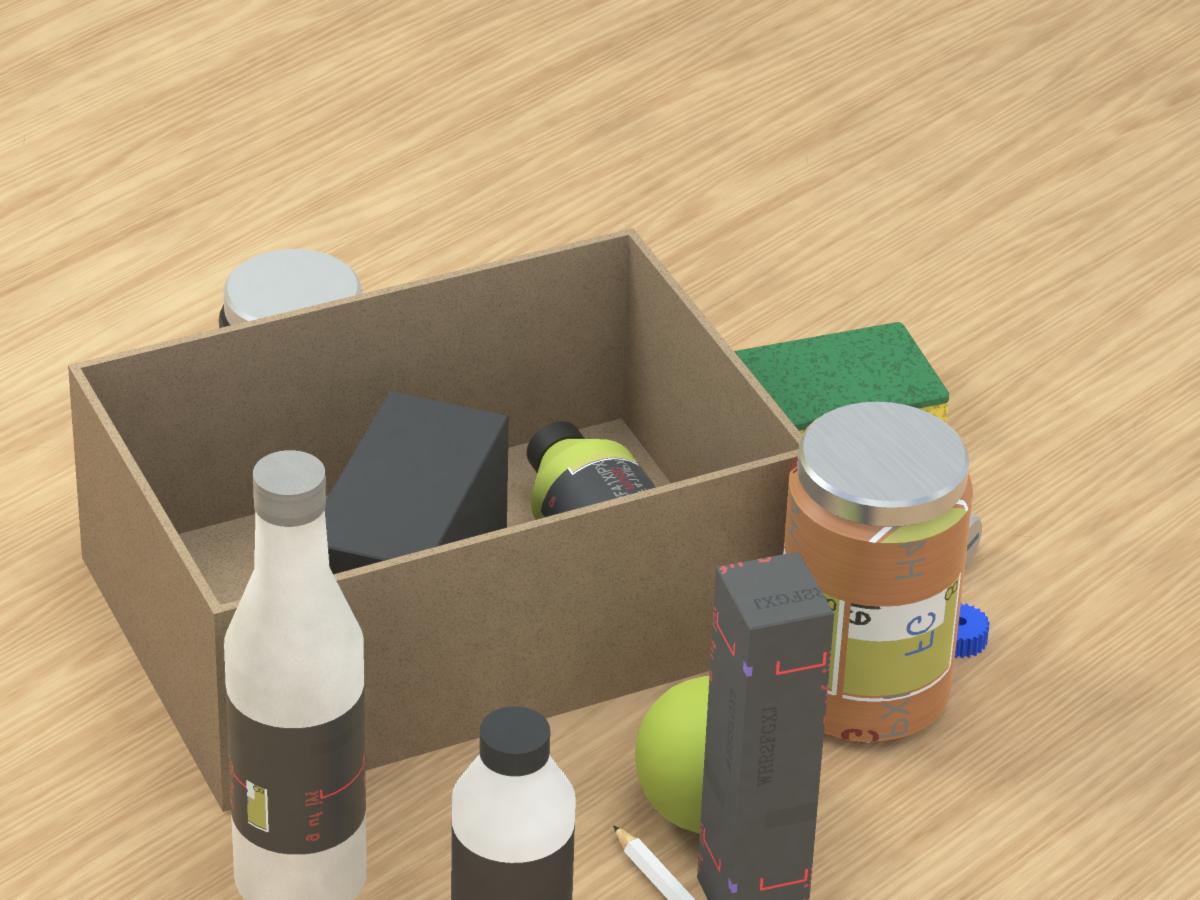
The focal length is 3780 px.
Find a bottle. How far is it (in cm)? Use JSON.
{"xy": [295, 702], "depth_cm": 161.3}
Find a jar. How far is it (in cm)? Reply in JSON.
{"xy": [884, 560], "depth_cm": 171.9}
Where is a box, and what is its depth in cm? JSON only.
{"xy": [764, 730], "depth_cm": 161.3}
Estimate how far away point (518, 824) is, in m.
1.606
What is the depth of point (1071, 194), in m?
2.169
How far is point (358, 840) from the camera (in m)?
1.687
